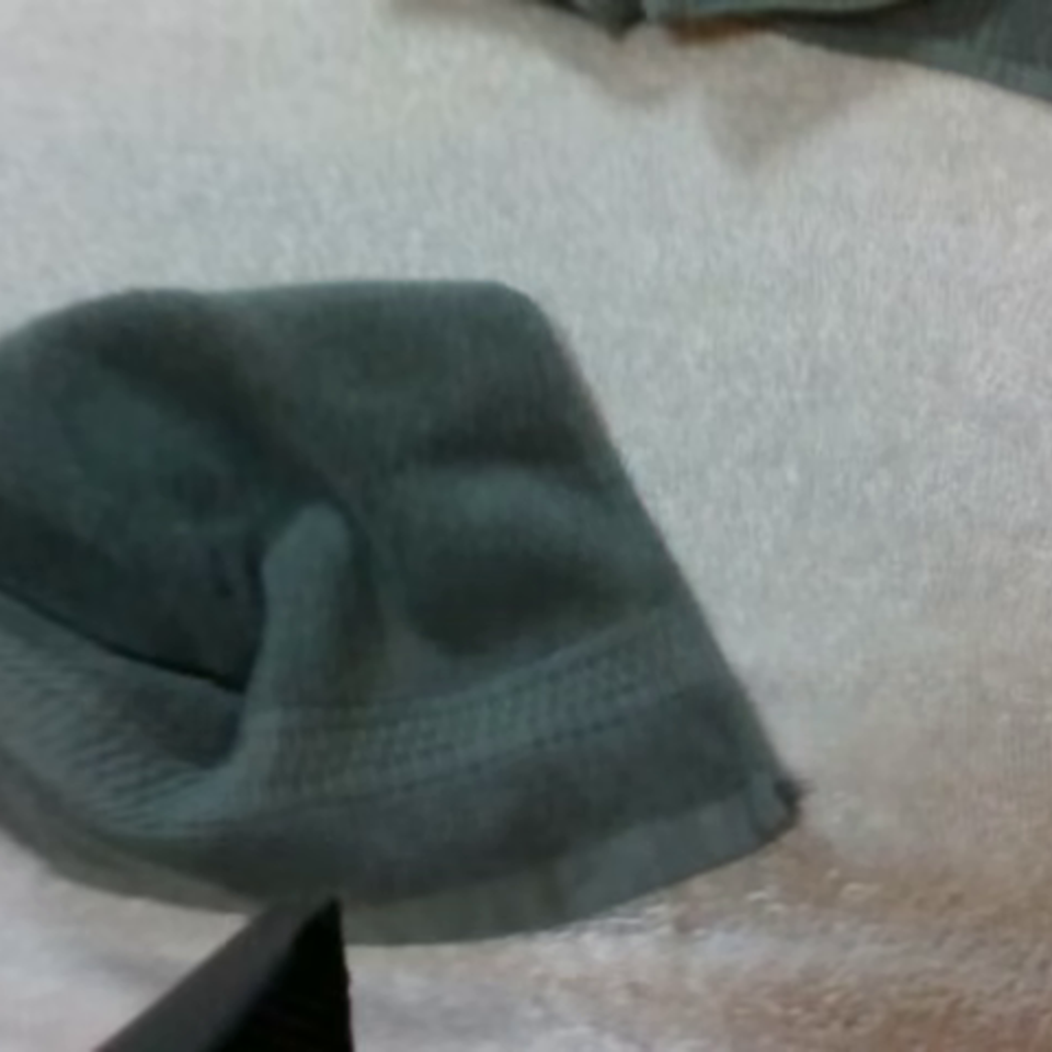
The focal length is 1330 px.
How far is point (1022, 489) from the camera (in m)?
0.401
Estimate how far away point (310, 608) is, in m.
0.407
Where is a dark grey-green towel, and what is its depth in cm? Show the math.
Pixel: (323, 612)
Opposite edges: (369, 286), (369, 901)
Apparent size = 901 - 286 = 615 px
Actual size ≈ 18.4 cm
Depth = focal length * actual size / apparent size = 1330 * 18.4 / 615 = 39.8 cm
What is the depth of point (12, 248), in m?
0.457
